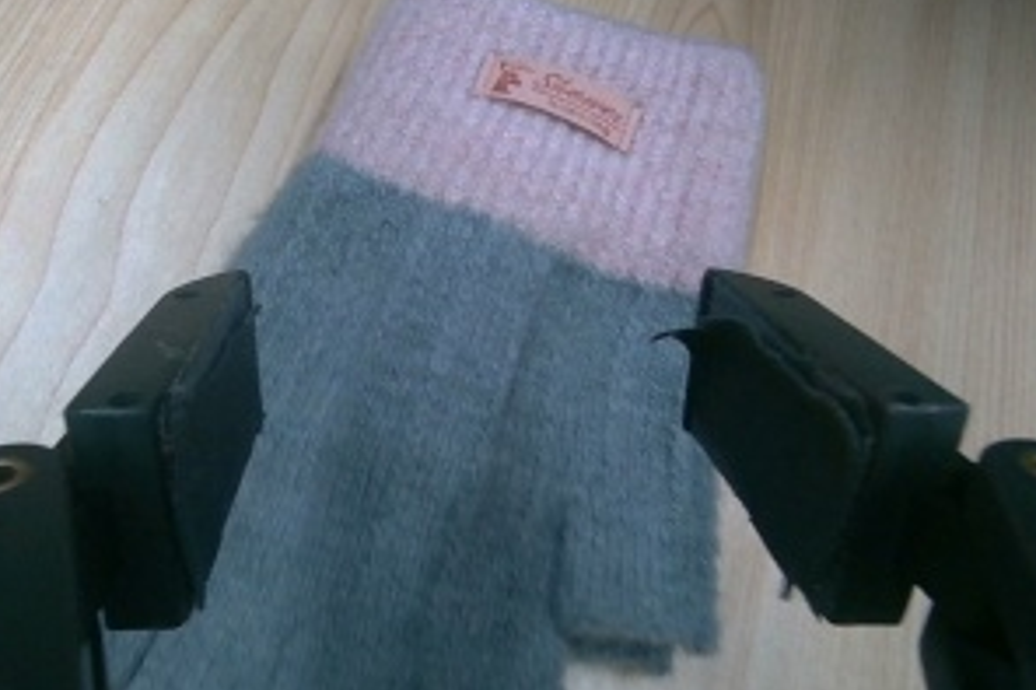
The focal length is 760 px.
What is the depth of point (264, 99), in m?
0.179
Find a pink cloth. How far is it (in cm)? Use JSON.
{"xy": [642, 208], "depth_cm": 14.3}
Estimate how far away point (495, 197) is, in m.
0.140
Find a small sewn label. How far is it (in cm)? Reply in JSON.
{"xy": [519, 82], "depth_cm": 14.4}
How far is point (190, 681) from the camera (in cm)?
12.4
